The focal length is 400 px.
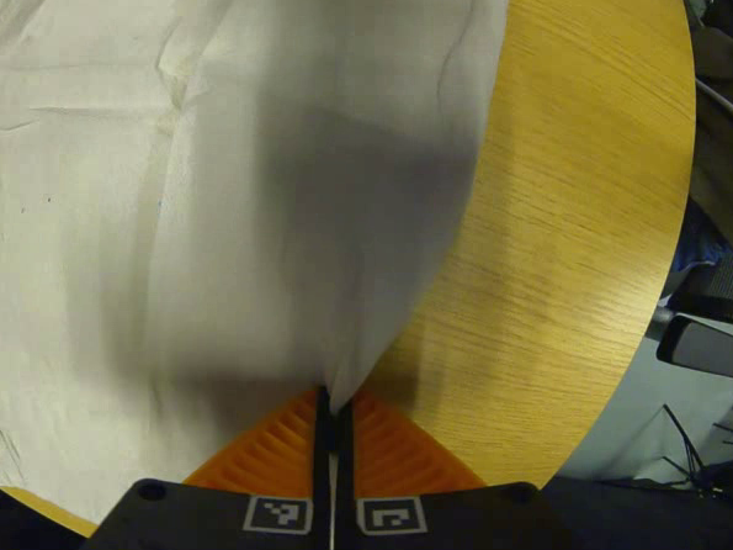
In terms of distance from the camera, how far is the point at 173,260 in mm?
125

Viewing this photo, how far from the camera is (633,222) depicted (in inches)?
5.49

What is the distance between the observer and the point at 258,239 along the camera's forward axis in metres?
0.127

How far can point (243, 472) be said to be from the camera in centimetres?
8.6

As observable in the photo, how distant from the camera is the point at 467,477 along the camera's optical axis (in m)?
0.086

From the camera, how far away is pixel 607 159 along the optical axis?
0.433 ft

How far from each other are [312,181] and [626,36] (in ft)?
0.544

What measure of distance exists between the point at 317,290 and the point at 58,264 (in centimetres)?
10.3

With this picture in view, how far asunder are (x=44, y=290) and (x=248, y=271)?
0.295 feet

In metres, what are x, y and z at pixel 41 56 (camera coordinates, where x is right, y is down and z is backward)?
(-0.136, -0.099, -0.097)

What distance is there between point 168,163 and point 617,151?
0.174m

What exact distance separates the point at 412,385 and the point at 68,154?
165 mm

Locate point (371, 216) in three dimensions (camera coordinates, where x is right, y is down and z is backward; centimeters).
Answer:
(0.2, -2.2, -12.9)

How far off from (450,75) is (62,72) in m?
0.153

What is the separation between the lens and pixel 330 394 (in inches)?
5.38

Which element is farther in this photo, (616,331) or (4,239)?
(616,331)

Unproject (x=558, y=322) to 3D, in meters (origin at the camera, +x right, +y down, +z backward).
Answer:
(0.078, 0.024, -0.145)

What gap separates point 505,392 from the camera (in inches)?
5.94

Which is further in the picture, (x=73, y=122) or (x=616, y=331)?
(x=616, y=331)

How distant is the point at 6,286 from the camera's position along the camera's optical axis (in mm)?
117
